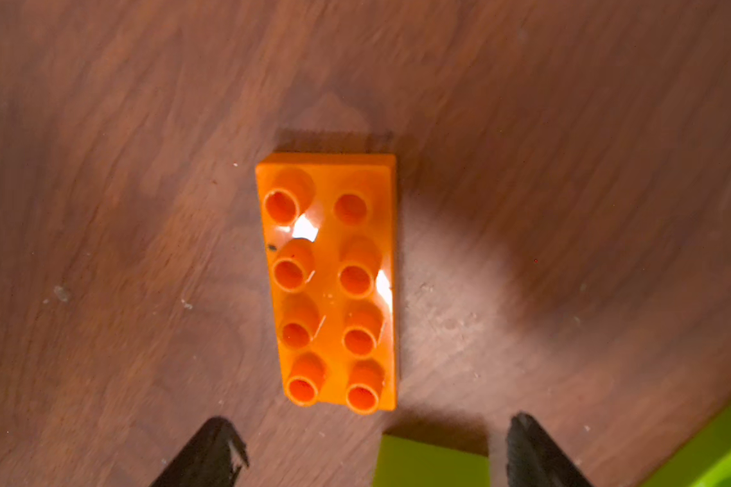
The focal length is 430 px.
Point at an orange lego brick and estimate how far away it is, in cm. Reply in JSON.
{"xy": [327, 195], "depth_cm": 9.6}
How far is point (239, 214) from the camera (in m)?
0.115
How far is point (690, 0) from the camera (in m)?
0.081
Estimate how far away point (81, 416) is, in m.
0.157
